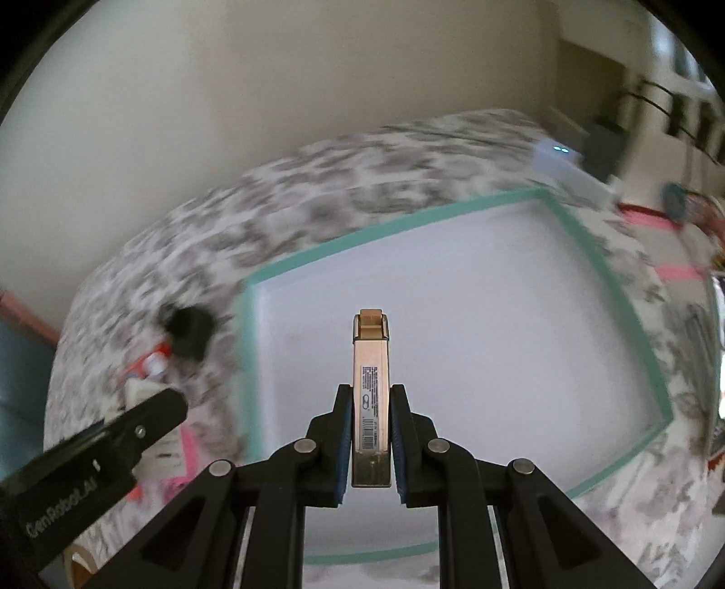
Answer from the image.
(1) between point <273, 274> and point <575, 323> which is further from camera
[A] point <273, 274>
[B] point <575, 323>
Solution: A
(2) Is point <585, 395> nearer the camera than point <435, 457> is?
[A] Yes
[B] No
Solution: B
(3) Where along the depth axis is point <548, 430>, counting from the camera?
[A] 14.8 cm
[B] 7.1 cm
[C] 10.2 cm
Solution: A
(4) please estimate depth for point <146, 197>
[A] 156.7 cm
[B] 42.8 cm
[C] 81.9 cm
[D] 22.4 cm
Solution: B
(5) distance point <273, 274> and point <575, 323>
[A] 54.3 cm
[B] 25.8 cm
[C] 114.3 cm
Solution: B
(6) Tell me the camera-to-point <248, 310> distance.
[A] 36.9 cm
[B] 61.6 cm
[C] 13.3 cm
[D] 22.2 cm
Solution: D
